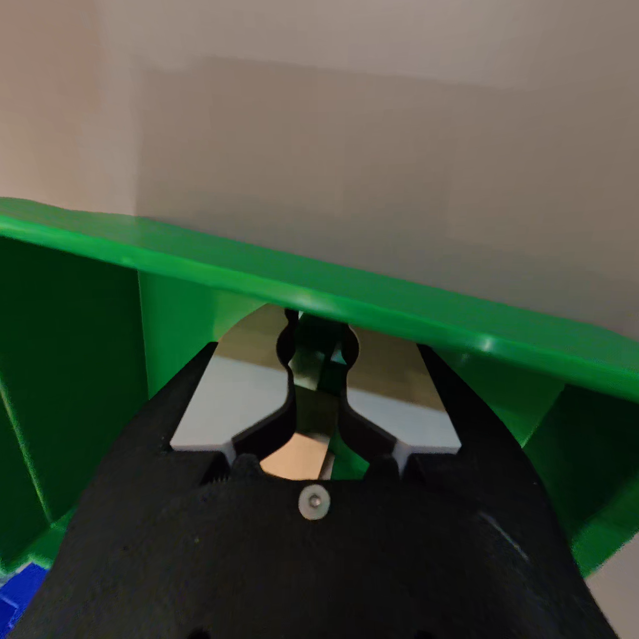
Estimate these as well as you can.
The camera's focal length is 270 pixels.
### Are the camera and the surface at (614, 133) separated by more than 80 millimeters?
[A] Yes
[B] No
[A] Yes

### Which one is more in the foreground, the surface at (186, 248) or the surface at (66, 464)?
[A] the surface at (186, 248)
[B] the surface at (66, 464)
[A] the surface at (186, 248)

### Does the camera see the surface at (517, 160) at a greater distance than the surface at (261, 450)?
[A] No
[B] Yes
[B] Yes

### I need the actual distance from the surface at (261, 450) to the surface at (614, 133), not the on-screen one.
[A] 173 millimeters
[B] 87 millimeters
[A] 173 millimeters

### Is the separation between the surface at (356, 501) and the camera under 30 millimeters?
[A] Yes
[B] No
[B] No

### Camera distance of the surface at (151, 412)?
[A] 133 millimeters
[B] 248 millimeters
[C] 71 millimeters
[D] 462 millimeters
[C] 71 millimeters

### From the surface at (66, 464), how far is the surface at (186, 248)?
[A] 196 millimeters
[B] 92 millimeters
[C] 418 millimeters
[A] 196 millimeters

